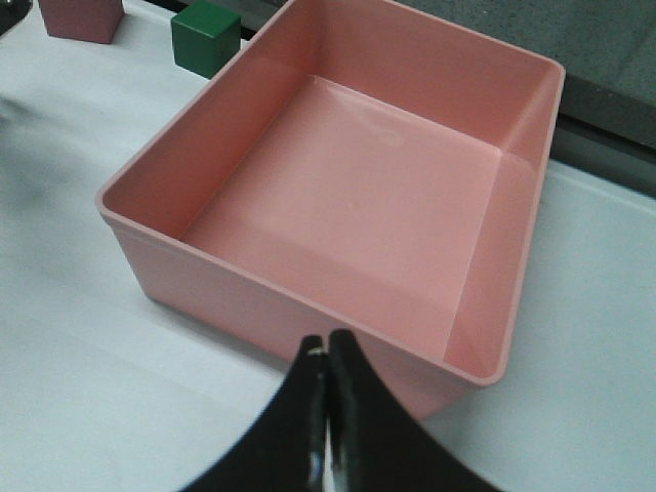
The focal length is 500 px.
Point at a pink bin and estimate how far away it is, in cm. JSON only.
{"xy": [346, 181], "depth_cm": 45.3}
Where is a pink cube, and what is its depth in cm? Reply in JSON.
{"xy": [92, 21], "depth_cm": 49.3}
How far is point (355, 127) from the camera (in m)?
0.498
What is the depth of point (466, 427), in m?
0.340
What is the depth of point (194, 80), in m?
0.505
